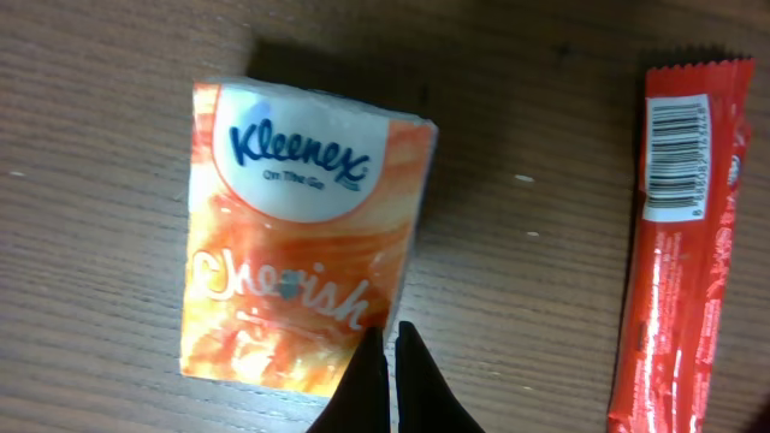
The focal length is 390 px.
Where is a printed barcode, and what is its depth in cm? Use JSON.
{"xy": [677, 170], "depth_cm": 10.1}
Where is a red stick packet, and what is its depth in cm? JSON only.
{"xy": [696, 128], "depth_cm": 9.9}
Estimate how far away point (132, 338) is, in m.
0.128
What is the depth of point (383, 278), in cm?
9.1
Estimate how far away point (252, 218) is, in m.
0.086
